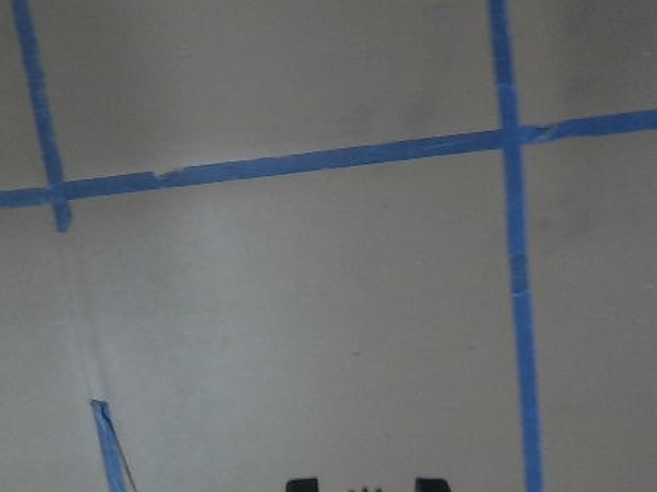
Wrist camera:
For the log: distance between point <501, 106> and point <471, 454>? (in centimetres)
roughly 19.8 centimeters
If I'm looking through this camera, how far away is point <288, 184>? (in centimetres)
Estimated at 37.2 centimeters.
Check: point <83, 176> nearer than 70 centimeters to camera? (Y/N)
Y
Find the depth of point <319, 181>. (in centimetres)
It's roughly 37.1 centimeters from the lens.
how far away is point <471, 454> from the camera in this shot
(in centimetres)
That's 39.6 centimeters.
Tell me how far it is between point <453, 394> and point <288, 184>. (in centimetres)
They're about 15.2 centimeters apart.
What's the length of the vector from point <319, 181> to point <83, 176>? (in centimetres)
It's about 13.0 centimeters.
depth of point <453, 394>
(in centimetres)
Maybe 39.0 centimeters.
